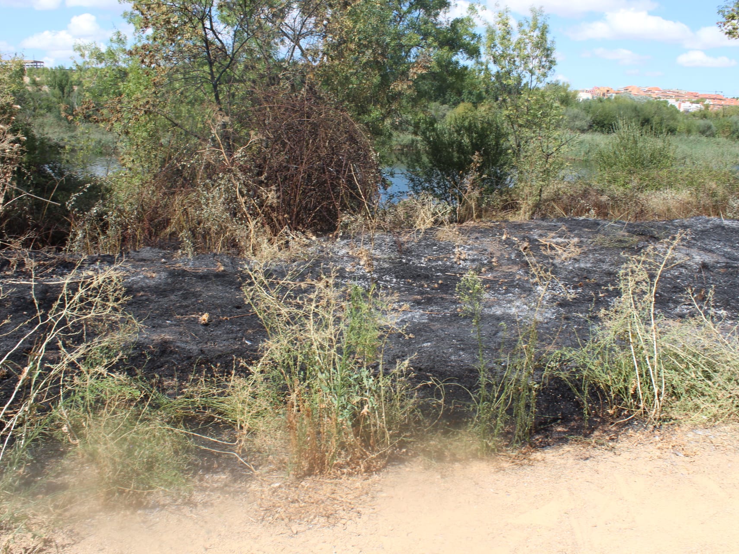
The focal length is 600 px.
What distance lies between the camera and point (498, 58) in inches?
381

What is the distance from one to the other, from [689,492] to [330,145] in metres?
5.40

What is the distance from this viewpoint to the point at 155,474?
2952mm

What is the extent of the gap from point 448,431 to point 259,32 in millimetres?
6541

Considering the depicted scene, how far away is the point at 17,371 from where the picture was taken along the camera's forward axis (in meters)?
3.67

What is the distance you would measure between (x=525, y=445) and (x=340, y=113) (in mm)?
5215

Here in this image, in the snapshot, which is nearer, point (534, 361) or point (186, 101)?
point (534, 361)

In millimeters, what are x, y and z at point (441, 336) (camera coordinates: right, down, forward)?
(510, 425, 4249)

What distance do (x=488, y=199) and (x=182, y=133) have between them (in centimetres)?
443

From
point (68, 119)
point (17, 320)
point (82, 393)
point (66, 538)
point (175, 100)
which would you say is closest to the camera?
point (66, 538)

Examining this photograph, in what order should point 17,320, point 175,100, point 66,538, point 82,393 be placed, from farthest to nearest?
point 175,100
point 17,320
point 82,393
point 66,538

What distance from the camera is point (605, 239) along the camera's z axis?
6.31 meters

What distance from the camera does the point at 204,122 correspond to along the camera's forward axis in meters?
7.82

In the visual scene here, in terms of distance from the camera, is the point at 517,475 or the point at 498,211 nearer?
the point at 517,475

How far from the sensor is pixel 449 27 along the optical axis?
41.3 ft

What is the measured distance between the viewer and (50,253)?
5.41 metres

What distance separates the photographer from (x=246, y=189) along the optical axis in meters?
6.84

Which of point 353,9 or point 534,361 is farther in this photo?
point 353,9

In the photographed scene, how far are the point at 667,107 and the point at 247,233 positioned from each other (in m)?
31.7

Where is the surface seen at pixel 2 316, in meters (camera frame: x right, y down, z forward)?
(-2.50, 0.27, 4.14)

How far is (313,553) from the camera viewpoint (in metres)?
2.56

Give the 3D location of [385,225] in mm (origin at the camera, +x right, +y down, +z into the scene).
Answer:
(187, -599, 6947)

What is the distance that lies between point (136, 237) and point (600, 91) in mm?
43831
